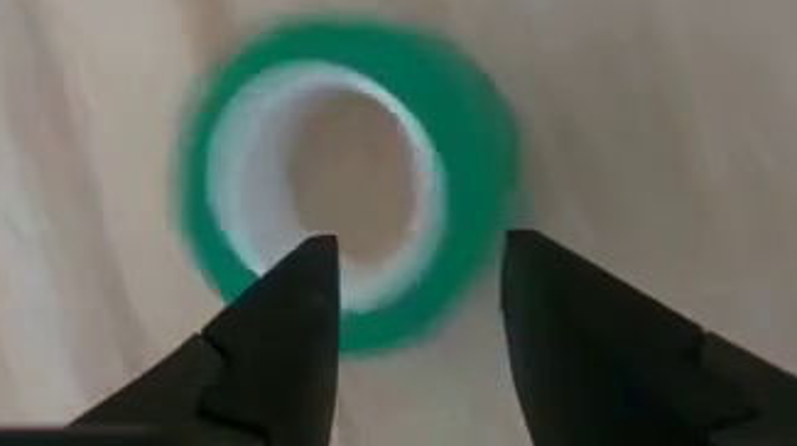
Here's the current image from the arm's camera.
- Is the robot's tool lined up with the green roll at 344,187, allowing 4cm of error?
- yes
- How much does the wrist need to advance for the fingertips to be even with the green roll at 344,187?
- 6.0cm
